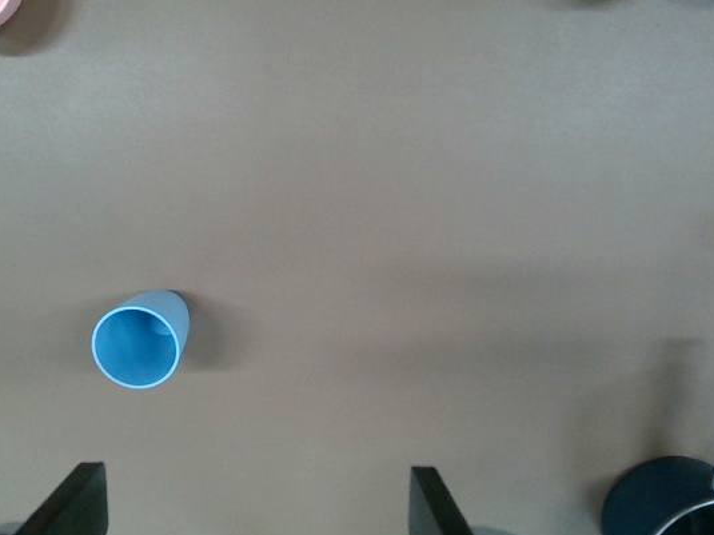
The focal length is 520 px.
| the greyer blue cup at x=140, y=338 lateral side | Left. |
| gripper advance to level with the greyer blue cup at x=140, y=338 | 38cm. |
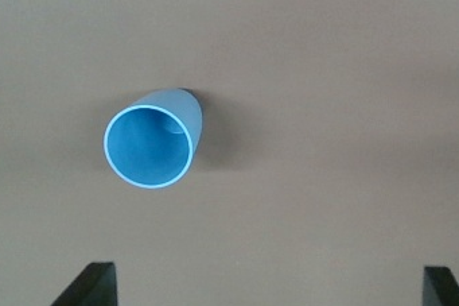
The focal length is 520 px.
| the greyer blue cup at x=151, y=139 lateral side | Left. |
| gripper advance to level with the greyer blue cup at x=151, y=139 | 37cm. |
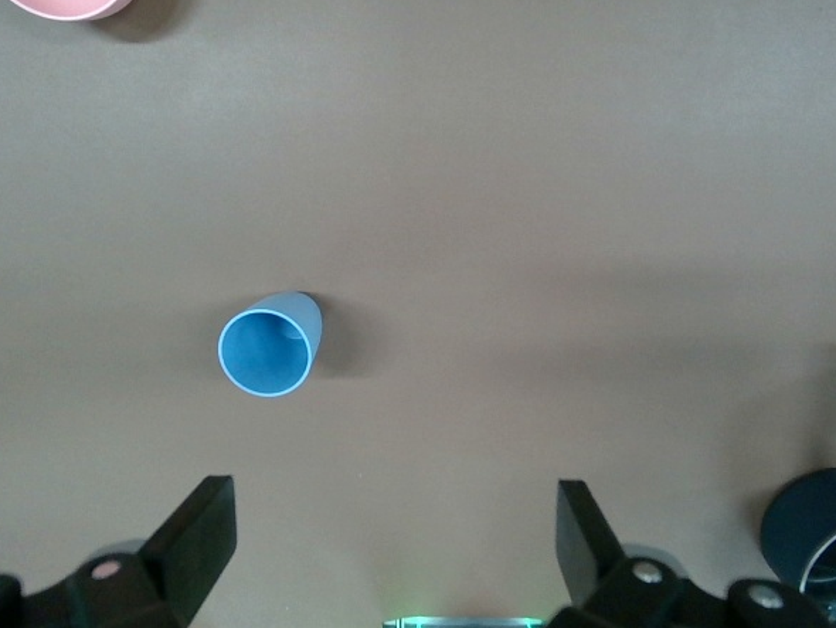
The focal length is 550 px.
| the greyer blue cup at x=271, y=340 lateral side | Left. |
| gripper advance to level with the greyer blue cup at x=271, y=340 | 38cm. |
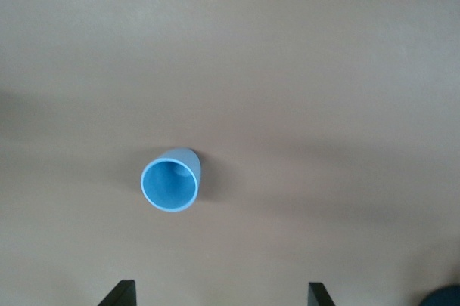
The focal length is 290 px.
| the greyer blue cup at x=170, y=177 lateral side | Left. |
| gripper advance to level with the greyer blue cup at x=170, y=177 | 33cm. |
